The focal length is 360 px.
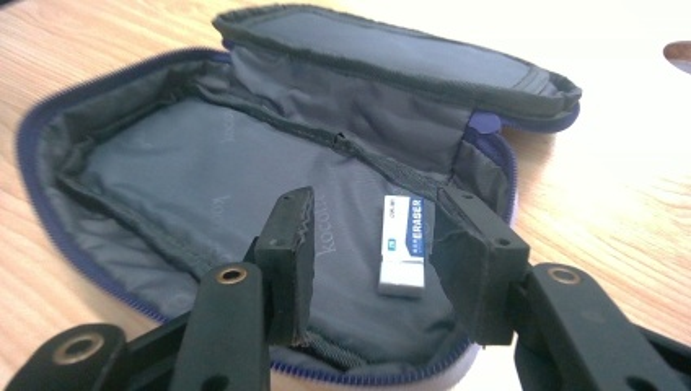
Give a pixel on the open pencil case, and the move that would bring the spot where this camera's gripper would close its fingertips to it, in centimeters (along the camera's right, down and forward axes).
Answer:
(245, 202), offset (-5.8, -0.3, 6.1)

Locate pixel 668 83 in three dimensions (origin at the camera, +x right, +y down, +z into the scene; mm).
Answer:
(209, -72, 227)

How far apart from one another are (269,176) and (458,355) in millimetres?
124

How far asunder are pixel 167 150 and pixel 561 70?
25.7 centimetres

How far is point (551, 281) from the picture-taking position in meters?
0.065

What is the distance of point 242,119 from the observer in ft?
0.685

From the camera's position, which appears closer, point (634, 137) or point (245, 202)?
point (245, 202)

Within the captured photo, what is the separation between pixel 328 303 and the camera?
140 mm

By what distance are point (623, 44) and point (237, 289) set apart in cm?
32.0

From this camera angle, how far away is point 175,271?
0.465 feet

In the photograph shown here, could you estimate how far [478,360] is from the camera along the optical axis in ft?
0.439

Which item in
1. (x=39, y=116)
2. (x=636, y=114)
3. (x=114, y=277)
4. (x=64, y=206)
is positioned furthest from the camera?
(x=636, y=114)

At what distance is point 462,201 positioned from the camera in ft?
0.300

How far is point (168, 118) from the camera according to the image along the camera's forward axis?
211 millimetres

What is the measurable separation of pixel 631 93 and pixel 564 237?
130 mm

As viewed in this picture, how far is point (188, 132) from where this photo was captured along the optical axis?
204 millimetres

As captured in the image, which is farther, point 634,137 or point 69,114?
point 634,137

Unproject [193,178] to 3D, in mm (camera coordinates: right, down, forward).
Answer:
(-78, -9, 183)
